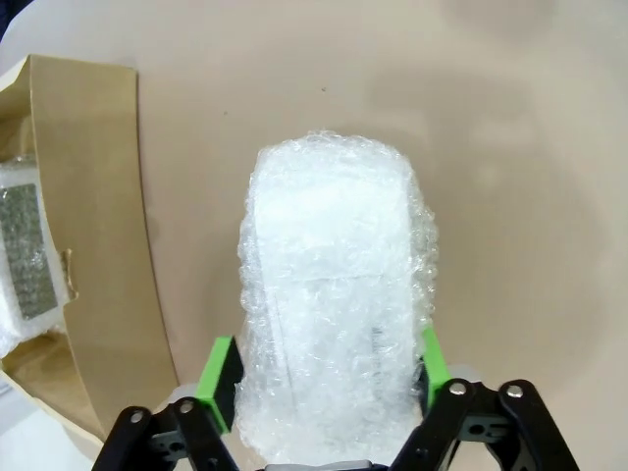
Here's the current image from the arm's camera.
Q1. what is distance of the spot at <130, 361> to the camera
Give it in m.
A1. 0.207m.

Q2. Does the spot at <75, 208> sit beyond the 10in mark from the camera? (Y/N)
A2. N.

